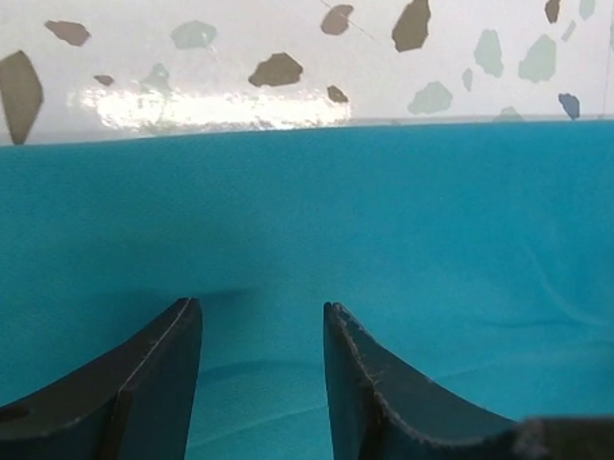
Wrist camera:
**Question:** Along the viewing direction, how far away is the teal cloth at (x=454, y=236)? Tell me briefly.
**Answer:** 21.2 cm or so.

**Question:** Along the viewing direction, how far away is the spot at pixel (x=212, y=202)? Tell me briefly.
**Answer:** 16.7 cm or so.

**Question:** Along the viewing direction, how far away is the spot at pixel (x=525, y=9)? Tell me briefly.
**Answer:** 21.4 cm or so.

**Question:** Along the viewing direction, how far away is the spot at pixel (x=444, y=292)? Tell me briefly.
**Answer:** 21.5 cm or so.

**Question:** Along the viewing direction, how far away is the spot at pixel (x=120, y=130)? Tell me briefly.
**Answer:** 15.3 cm or so.

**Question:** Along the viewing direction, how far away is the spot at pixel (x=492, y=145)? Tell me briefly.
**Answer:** 21.0 cm or so.

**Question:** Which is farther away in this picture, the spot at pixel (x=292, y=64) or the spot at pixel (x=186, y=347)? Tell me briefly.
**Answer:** the spot at pixel (x=292, y=64)

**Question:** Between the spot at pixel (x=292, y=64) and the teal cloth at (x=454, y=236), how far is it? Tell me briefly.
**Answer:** Close to 9.5 cm.

